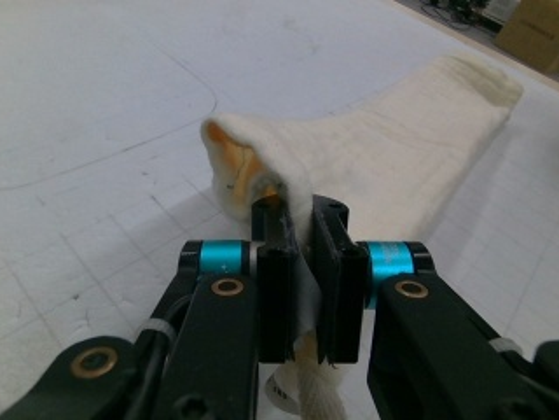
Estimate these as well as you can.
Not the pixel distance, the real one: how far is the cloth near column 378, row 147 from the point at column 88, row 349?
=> I'd say 18.9 cm.
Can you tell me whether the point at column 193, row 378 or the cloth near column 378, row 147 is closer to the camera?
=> The point at column 193, row 378 is closer to the camera.
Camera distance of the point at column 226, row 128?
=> I'd say 12.6 cm.
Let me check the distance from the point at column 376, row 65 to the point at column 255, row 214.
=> Close to 26.1 cm.
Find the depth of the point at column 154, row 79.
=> Somewhere near 22.4 cm.
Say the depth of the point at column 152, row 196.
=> Maybe 16.3 cm.
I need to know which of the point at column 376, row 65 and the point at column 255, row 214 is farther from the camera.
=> The point at column 376, row 65, I'd say.
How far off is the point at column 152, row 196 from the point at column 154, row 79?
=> About 9.7 cm.
